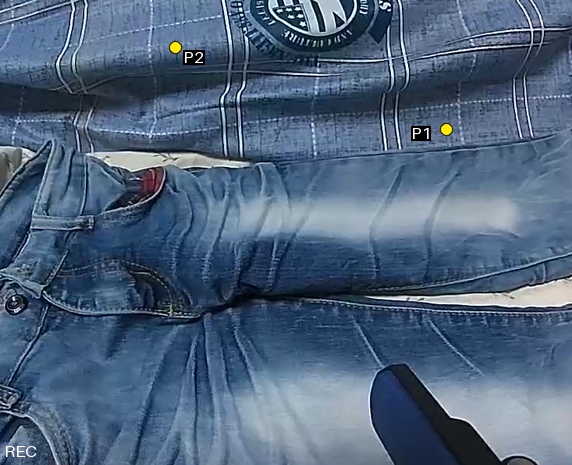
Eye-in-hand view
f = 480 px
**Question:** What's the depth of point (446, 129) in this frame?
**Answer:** about 461 mm

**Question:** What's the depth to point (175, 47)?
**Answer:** about 402 mm

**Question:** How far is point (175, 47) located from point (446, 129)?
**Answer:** about 275 mm

